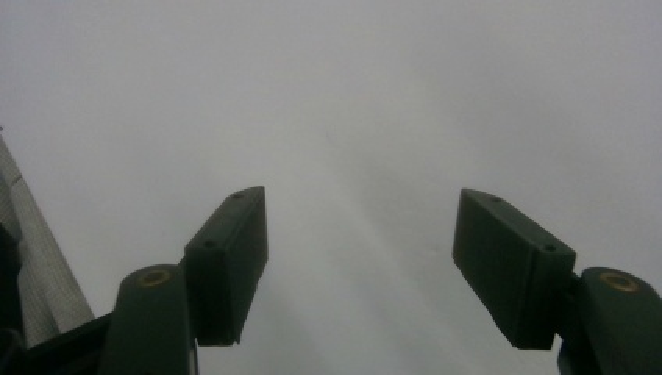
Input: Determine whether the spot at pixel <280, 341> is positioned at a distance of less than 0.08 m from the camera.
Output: No
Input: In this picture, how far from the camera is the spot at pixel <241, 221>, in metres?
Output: 0.080 m.
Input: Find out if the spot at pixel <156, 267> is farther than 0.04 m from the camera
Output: Yes
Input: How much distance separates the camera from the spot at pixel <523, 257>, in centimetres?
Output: I'd say 7.0 cm.
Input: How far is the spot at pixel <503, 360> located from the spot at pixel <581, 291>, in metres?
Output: Straight line: 0.125 m.
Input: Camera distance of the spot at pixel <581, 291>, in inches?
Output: Maybe 2.5 in.
